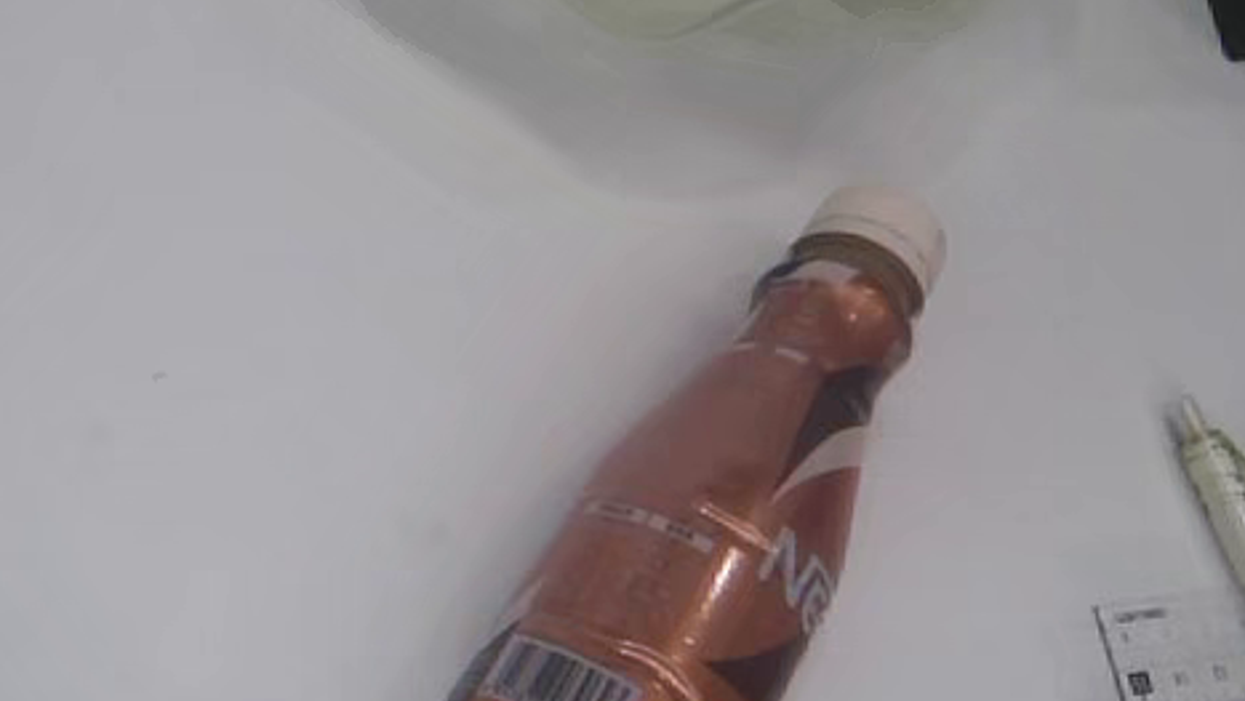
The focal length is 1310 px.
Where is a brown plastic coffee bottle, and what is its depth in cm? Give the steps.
Location: (673, 606)
Edges: (617, 447), (834, 589)
Apparent size = sqrt((834 - 617)^2 + (589 - 447)^2) = 259 px
Physical size ≈ 5.1 cm
Distance from the camera = focal length * physical size / apparent size = 1310 * 5.1 / 259 = 25.8 cm
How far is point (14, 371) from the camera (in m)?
0.306
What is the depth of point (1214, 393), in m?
0.338
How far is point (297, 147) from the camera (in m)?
0.336
